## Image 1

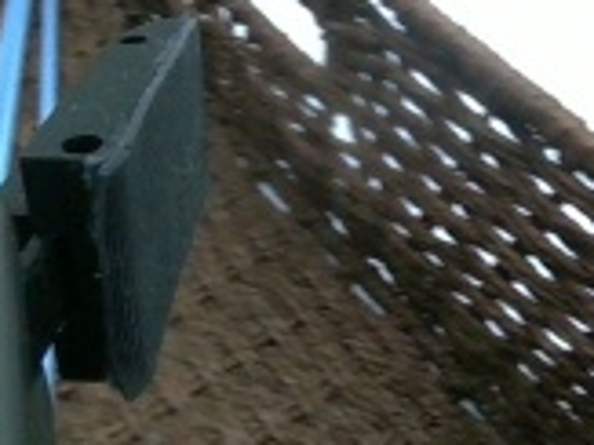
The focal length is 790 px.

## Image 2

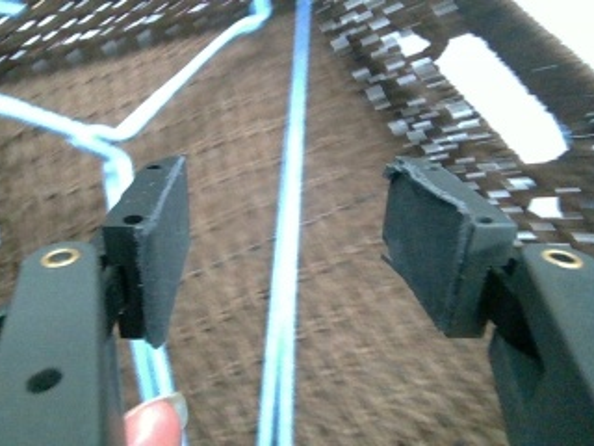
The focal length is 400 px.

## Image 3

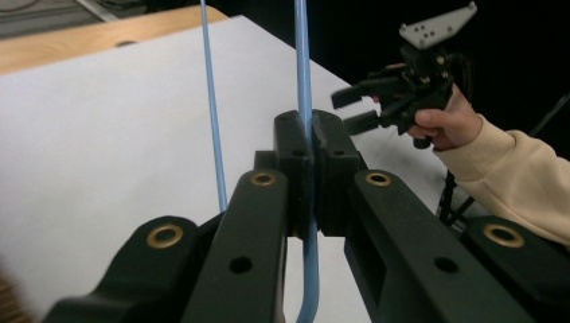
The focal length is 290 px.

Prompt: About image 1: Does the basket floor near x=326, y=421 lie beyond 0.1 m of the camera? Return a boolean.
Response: True

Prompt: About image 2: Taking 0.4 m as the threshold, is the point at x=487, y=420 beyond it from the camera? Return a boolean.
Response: False

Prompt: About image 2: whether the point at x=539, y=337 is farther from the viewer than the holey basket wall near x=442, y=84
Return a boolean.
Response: False

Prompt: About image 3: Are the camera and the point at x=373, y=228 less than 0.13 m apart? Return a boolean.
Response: True

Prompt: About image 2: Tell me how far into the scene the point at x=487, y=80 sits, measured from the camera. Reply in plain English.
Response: Roughly 0.213 m.

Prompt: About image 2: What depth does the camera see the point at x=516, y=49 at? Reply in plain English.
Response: Looks like 0.195 m.

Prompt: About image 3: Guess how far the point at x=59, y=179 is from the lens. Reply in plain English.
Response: The point at x=59, y=179 sits about 0.272 m away.

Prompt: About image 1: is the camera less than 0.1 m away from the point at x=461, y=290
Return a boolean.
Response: False

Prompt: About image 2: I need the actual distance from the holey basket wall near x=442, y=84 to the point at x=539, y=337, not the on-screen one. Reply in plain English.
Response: About 0.198 m apart.

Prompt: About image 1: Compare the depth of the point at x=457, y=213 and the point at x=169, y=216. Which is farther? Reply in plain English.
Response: It would be the point at x=457, y=213.

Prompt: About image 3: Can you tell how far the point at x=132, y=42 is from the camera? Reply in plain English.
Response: About 0.478 m from the camera.

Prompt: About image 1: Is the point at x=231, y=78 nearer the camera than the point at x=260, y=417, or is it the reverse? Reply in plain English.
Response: That would be the point at x=260, y=417.

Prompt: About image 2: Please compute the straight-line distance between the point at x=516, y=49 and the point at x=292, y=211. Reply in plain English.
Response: ~0.136 m

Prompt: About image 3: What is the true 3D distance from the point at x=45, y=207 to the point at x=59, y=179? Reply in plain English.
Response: Around 0.031 m.

